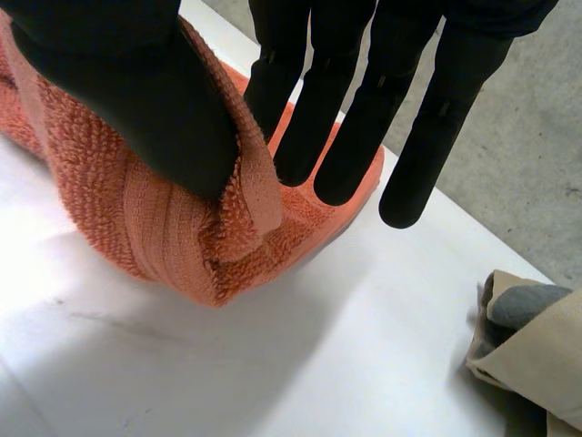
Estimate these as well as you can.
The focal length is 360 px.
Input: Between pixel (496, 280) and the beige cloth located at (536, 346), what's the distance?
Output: about 139 millimeters
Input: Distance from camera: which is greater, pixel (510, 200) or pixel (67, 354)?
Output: pixel (510, 200)
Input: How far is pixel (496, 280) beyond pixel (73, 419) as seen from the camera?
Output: about 172 millimeters
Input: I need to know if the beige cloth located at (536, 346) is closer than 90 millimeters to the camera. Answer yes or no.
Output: no
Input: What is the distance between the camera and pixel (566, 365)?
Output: about 149 millimeters
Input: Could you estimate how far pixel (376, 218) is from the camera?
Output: about 313 millimeters
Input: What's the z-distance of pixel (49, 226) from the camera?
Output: about 152 millimeters
